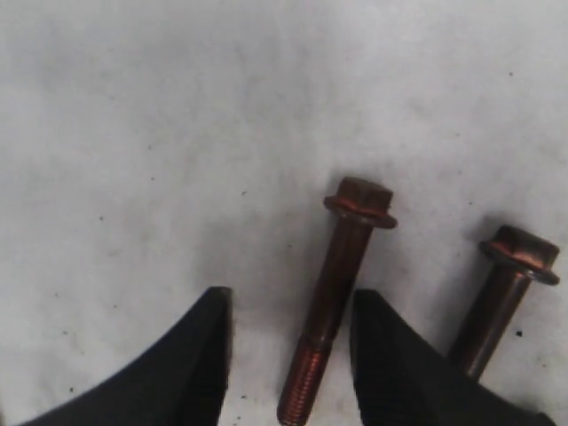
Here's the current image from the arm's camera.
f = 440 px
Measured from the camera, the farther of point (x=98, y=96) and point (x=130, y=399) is point (x=98, y=96).
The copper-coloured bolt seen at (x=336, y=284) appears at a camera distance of 12.3 centimetres.
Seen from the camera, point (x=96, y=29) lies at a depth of 12.8 centimetres.
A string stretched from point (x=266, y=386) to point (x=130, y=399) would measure 7.8 centimetres.
